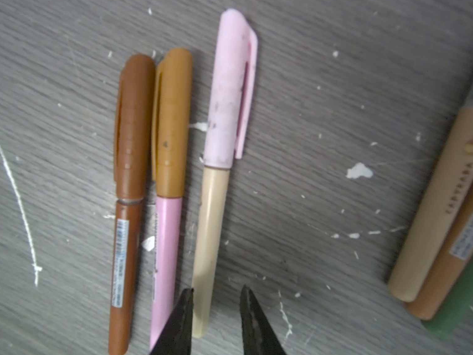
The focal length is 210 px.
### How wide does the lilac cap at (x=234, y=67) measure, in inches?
0.7 in or so.

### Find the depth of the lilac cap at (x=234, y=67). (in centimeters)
Roughly 8.5 cm from the viewpoint.

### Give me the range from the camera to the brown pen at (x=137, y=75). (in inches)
About 3.4 in from the camera.

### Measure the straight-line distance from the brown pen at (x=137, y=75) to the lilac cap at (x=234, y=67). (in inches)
approx 1.6 in

